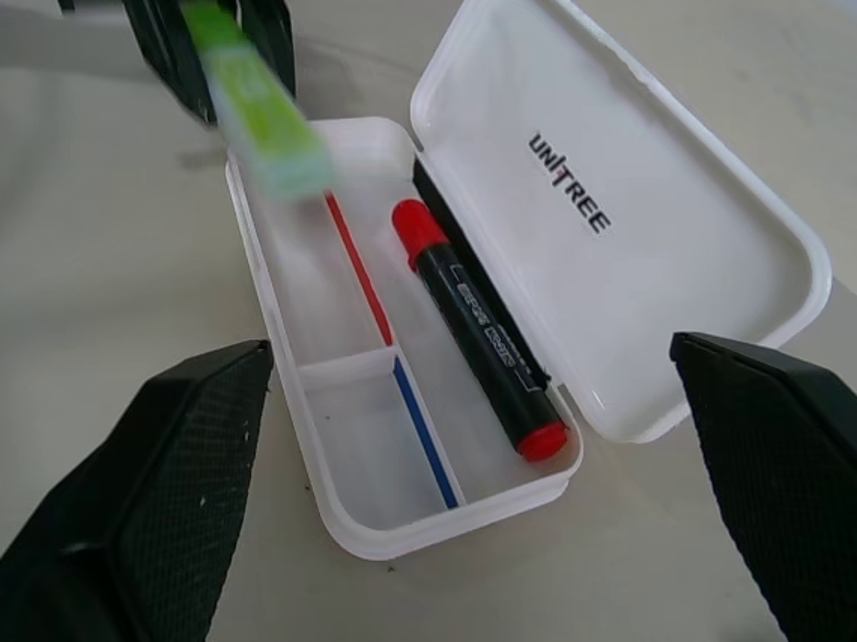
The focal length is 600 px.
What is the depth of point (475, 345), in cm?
21.5
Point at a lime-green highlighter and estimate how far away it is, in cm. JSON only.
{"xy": [277, 146], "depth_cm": 20.0}
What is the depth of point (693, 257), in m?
0.177
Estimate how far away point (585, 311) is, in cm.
21.7
